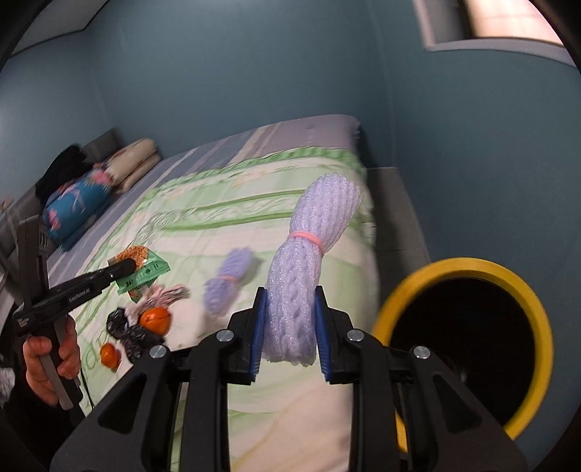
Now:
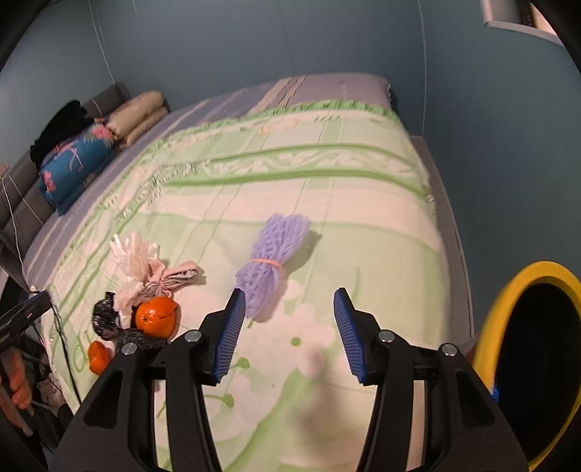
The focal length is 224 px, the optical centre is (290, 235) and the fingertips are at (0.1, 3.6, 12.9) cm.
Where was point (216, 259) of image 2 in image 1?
[198, 281]
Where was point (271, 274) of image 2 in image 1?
[228, 285]
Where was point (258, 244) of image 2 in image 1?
[221, 268]
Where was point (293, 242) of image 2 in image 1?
[243, 265]
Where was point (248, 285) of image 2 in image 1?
[209, 291]
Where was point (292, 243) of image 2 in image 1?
[242, 265]
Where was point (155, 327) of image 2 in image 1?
[154, 325]
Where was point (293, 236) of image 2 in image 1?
[243, 261]
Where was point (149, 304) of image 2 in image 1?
[151, 310]
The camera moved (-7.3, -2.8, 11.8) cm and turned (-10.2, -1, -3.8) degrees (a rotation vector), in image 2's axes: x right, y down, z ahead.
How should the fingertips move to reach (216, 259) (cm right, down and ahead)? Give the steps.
In image 1: (198, 281)
Lens distortion: too large to triangulate
Estimated depth ≈ 29.6 cm
Right of the camera ≈ -10.3 cm
Down from the camera ≈ 3.2 cm
Offset = (right, down, depth) - fingertips = (-10.3, 3.2, 29.6) - (0.1, 3.6, 12.9) = (-10.4, -0.4, 16.7) cm
Would the fingertips close on that exact spot? no
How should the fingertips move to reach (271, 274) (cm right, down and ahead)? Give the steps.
In image 1: (228, 285)
Lens distortion: too large to triangulate
Estimated depth ≈ 22.1 cm
Right of the camera = (x - centre x) * depth / focal length = (271 - 290) * 22.1 / 224 = -1.9 cm
Down from the camera = (y - centre y) * depth / focal length = (274 - 235) * 22.1 / 224 = 3.8 cm
Offset = (right, down, depth) - fingertips = (-1.9, 3.8, 22.1) - (0.1, 3.6, 12.9) = (-2.0, 0.2, 9.2) cm
Would the fingertips close on that exact spot? no
